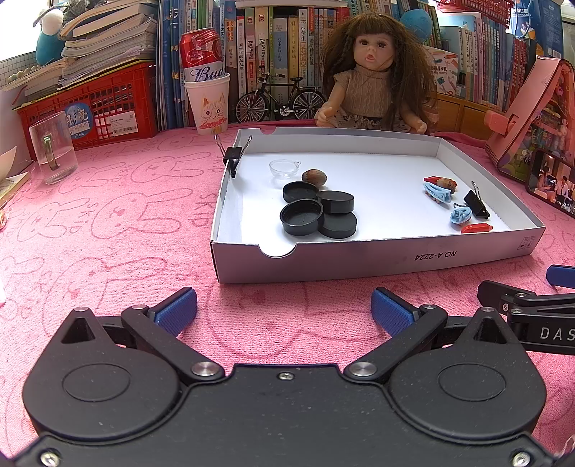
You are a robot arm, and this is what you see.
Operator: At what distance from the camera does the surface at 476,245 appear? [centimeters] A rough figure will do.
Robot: 17 cm
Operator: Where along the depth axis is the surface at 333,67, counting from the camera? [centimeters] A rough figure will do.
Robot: 39 cm
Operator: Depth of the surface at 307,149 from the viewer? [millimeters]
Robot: 346 mm
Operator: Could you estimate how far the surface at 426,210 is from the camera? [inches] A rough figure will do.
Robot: 10 in
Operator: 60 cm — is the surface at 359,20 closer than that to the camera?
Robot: Yep
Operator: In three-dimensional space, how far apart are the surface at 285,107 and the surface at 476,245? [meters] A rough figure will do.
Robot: 0.41 m
